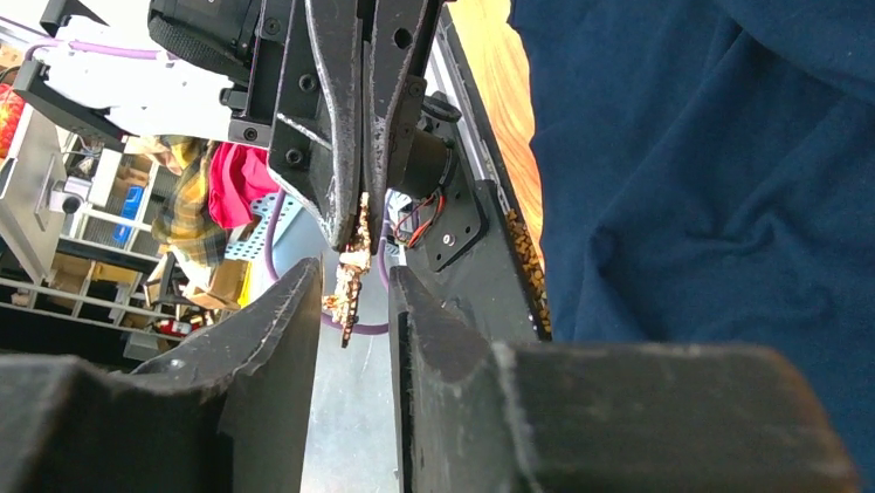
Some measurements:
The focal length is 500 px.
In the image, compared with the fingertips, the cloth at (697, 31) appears higher.
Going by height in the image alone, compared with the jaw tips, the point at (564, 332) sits lower.
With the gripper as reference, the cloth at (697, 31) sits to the right.
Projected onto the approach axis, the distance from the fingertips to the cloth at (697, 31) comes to 186 millimetres.
